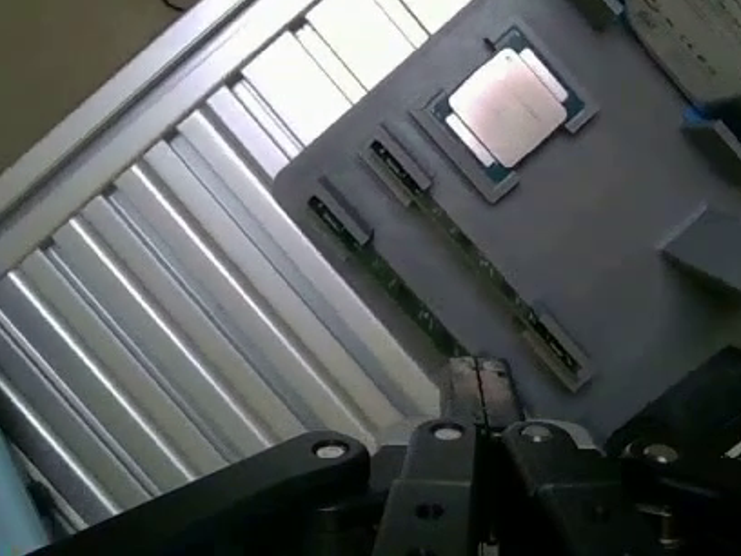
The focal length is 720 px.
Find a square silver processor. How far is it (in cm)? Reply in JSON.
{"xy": [509, 108], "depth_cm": 31.4}
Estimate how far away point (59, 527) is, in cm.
34.5
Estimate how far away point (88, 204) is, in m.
0.337
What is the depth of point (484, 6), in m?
0.326
